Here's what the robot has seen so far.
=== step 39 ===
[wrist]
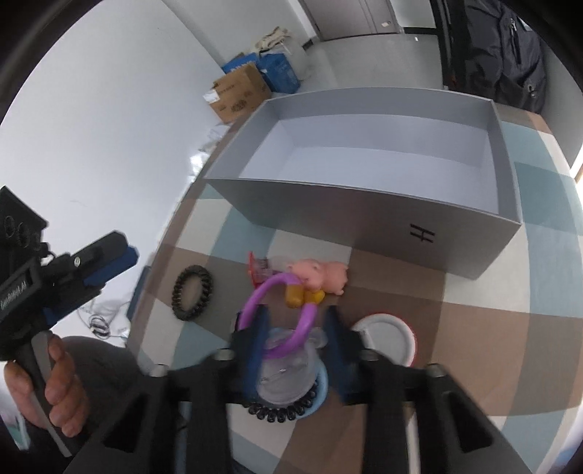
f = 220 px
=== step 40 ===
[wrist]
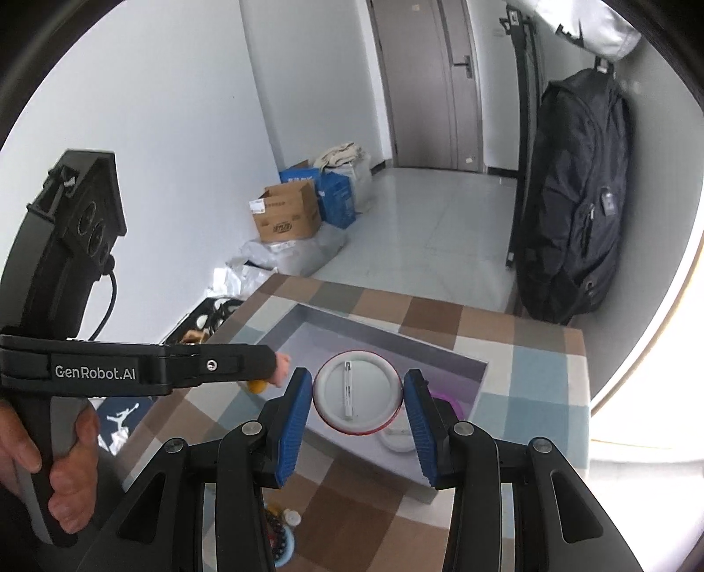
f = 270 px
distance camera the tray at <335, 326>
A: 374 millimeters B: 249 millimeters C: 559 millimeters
B
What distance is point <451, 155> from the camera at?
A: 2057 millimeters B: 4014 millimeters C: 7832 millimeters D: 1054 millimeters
A
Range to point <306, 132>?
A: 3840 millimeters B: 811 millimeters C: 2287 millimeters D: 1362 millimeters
D
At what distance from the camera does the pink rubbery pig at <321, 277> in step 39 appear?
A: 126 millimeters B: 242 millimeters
A
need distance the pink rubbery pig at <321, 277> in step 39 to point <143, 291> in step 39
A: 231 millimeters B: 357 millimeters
A
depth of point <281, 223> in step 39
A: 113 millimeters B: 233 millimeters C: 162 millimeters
C
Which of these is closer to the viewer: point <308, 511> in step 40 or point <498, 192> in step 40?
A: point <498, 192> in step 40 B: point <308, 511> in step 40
B
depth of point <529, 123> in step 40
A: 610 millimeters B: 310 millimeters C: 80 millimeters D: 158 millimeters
A
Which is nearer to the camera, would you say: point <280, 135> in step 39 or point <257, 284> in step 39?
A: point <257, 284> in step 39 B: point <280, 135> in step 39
A
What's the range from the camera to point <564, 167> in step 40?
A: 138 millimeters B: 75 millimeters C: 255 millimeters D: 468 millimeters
C
